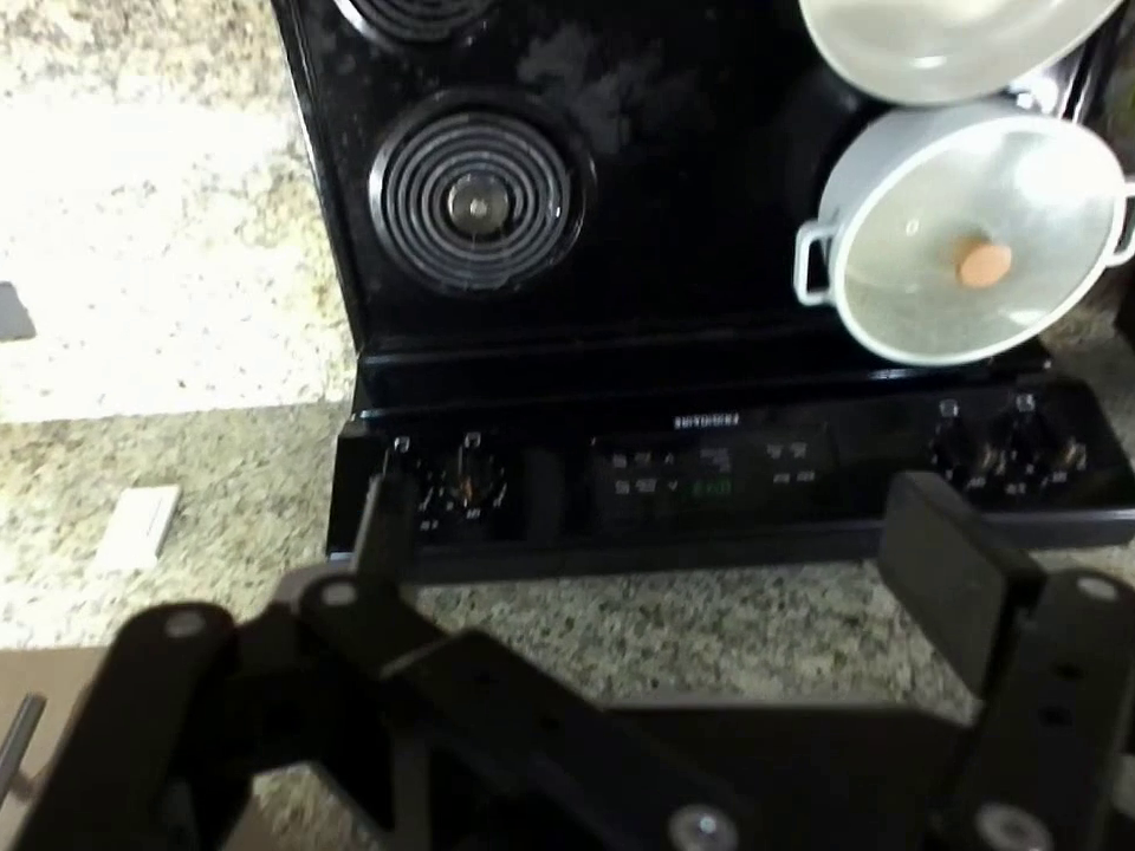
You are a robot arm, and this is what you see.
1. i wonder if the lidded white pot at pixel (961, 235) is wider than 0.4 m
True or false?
false
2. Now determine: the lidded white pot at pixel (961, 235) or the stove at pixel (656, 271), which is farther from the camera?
The stove.
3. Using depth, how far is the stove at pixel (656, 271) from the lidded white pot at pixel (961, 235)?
Roughly 29.1 cm.
